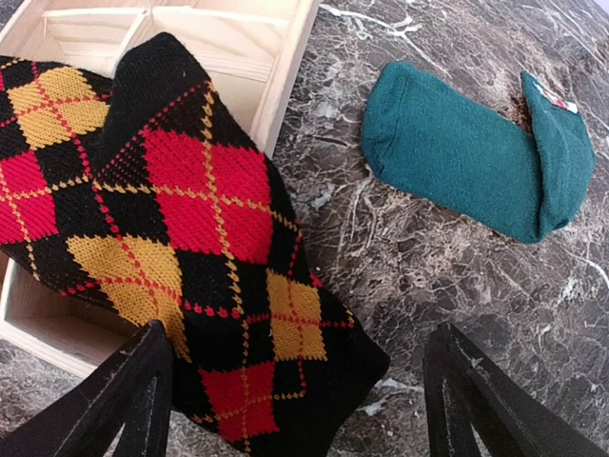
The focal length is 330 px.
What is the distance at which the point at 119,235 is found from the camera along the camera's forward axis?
0.276 feet

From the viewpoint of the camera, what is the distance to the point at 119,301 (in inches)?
3.43

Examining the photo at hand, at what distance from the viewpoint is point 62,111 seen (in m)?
0.091

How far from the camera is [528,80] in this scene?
0.174 metres

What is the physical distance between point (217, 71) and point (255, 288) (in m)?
0.132

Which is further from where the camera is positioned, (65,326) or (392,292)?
(392,292)

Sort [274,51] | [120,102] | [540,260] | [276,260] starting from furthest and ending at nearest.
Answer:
[540,260] → [274,51] → [276,260] → [120,102]

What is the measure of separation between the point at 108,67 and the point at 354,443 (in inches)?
9.87

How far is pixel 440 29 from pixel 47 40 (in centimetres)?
26.5

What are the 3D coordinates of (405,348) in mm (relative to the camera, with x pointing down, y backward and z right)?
(30, -74, 27)

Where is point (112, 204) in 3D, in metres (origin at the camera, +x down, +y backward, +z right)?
(-0.007, -0.083, -0.052)

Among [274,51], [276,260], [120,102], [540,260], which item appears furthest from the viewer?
[540,260]

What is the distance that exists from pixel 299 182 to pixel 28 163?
120 mm

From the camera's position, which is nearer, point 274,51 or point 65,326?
point 65,326

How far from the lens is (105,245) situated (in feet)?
0.276

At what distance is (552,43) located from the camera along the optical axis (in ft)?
0.726

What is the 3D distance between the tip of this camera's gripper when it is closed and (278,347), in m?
0.020

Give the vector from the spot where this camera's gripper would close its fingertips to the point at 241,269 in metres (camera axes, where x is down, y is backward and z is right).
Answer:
(-0.019, -0.008, -0.016)

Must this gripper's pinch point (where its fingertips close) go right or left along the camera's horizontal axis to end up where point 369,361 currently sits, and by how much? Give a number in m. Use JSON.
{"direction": "right", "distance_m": 0.031}

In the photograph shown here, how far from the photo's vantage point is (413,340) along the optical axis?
0.069 metres

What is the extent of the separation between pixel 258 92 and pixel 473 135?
0.427ft

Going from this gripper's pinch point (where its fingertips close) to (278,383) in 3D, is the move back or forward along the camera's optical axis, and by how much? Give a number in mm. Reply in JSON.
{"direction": "forward", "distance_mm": 17}

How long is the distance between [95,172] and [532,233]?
8.63 inches

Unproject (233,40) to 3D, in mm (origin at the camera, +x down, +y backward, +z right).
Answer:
(-94, -142, -31)

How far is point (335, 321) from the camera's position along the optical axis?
12.0 cm

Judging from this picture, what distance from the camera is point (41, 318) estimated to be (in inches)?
4.02

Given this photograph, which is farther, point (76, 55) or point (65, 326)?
point (76, 55)
